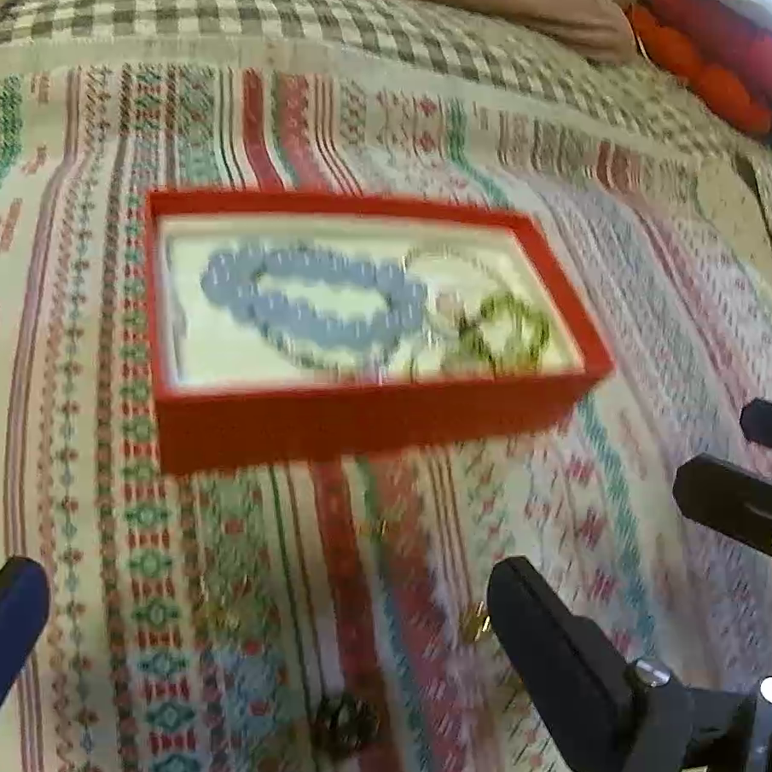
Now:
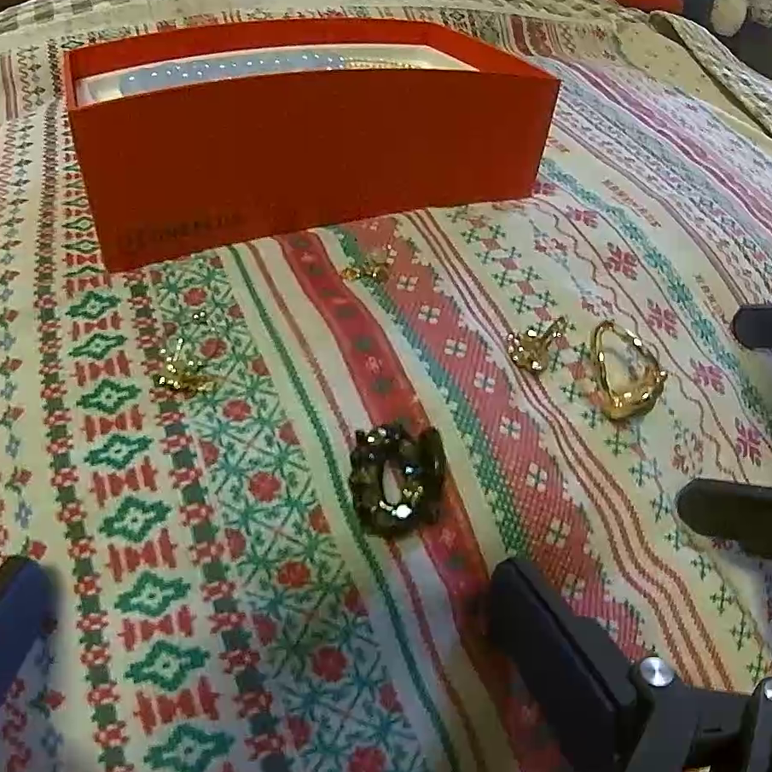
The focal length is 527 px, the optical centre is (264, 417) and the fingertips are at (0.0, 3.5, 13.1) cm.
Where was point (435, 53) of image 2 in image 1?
[517, 253]
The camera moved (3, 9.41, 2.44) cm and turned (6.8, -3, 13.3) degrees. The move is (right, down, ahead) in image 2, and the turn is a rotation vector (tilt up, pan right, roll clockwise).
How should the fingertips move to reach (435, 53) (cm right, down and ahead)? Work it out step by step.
Same point in image 1: (517, 253)
Lens distortion: too large to triangulate
Estimated depth ≈ 19.6 cm
Right of the camera ≈ 8.1 cm
Down from the camera ≈ -17.3 cm
From the fingertips = (right, down, depth) - fingertips = (8.1, -17.3, 19.6) - (0.0, 3.5, 13.1) = (8.1, -20.8, 6.5) cm
If I closed now, would that point be between the fingertips? no
